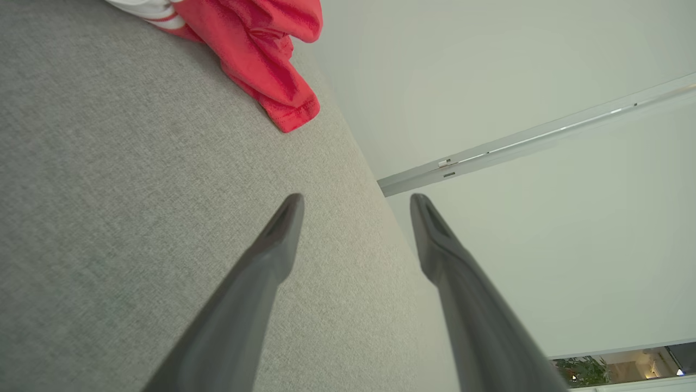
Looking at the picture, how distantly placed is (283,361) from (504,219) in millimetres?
899

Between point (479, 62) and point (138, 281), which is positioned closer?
point (138, 281)

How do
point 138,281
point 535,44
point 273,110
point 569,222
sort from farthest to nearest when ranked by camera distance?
1. point 569,222
2. point 535,44
3. point 273,110
4. point 138,281

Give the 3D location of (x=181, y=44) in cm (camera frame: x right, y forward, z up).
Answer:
(-12.5, 19.4, 10.7)

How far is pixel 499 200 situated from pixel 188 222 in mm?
908

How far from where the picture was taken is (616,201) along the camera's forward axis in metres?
0.788

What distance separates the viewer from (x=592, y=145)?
0.717 meters

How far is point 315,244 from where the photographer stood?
263mm

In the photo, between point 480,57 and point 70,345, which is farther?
point 480,57

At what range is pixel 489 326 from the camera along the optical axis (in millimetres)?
61

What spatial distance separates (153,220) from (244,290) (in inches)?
4.70

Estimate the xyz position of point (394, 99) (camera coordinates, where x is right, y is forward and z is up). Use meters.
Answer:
(0.129, 0.735, 0.245)

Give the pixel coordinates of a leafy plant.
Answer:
(584, 371)

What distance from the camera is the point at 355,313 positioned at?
290 mm

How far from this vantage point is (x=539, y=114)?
0.696 meters

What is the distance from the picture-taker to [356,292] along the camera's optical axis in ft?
1.003

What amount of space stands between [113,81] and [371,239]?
0.321m

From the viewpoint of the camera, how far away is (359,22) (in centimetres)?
64.9
